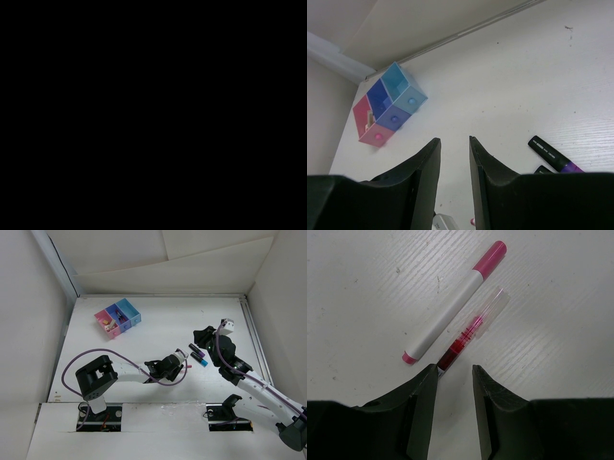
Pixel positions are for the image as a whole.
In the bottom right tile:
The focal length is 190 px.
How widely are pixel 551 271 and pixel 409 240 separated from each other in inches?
4.73

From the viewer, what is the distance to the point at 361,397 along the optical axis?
0.16 metres

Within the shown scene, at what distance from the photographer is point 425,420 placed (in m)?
0.10

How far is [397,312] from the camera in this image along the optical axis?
15.4cm

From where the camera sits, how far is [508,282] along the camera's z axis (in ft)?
0.51

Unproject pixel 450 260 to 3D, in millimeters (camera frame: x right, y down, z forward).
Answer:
(-9, -71, 152)

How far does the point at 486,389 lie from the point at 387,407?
46 millimetres

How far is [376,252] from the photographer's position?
14.8cm

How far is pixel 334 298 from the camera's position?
149 millimetres

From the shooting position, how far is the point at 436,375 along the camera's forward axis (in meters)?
0.14

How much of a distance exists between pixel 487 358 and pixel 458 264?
0.08m

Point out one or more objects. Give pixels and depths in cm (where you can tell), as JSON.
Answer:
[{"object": "clear red pen", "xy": [470, 334]}, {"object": "pink cap", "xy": [491, 260], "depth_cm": 14.8}]

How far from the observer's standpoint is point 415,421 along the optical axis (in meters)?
0.08

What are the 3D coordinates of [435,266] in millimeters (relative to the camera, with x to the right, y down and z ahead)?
(-21, -66, 152)

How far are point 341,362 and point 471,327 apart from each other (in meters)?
0.11
